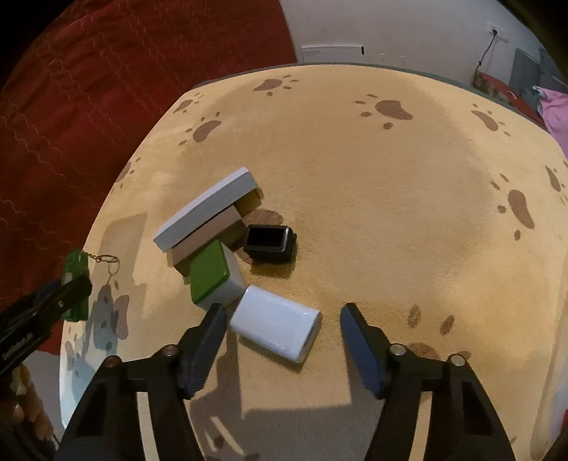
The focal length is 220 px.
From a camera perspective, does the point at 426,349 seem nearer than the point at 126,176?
Yes

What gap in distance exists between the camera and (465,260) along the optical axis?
11.1 cm

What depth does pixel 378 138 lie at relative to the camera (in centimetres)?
16.3

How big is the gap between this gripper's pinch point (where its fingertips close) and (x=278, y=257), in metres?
0.033

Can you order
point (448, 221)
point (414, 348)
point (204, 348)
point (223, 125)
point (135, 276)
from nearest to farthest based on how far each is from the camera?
point (204, 348)
point (414, 348)
point (448, 221)
point (135, 276)
point (223, 125)

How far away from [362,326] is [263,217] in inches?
4.06

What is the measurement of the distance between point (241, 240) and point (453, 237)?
0.500ft

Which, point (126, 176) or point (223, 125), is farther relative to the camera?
point (126, 176)

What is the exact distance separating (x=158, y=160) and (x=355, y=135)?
239 millimetres

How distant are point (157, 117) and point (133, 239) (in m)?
0.282

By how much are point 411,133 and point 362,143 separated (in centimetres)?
5.4

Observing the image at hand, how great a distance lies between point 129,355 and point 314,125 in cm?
27.5

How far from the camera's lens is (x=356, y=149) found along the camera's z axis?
163 mm

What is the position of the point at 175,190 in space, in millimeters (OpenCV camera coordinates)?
(-112, -62, 198)

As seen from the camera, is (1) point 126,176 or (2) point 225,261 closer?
(2) point 225,261

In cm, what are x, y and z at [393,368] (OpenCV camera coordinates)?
(4.0, 4.4, 6.6)

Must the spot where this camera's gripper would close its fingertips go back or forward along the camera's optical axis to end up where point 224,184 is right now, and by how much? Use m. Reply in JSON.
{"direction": "forward", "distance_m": 0.020}

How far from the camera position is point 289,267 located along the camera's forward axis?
0.139 meters

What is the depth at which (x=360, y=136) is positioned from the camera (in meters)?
0.168

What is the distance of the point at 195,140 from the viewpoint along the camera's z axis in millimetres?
226

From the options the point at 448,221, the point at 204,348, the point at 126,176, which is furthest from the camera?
the point at 126,176

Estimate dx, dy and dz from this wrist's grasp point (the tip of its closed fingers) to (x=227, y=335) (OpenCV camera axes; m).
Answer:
(-0.039, 0.018, 0.002)

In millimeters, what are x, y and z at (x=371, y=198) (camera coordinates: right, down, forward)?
(61, -37, 143)

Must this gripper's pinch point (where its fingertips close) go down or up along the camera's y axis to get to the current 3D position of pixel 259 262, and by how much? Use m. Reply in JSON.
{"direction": "up", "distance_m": 0.029}

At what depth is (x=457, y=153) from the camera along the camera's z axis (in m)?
0.140

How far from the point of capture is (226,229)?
146 millimetres

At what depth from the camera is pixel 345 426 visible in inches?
3.69
